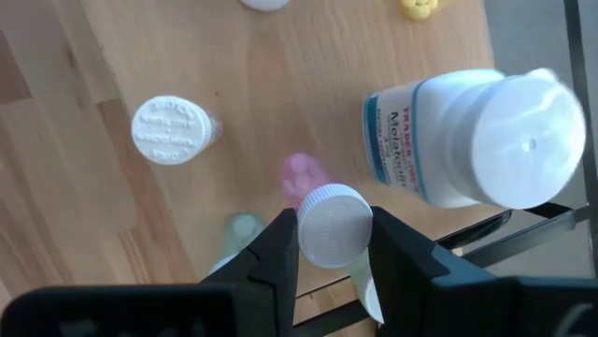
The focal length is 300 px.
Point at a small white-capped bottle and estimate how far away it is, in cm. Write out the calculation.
Position in the image: (334, 225)
Opposite edges: (297, 216), (361, 197)
Span in the image = √((361 - 297)² + (216 - 197)²) = 67 px
Physical span ≈ 2.2 cm
Distance from the camera = focal length · physical span / span in the image = 300 · 2.2 / 67 = 9.9 cm
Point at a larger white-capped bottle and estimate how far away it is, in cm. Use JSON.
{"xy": [467, 140], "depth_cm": 8.4}
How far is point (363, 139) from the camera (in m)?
0.164
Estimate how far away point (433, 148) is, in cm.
9.9
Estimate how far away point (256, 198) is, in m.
0.158
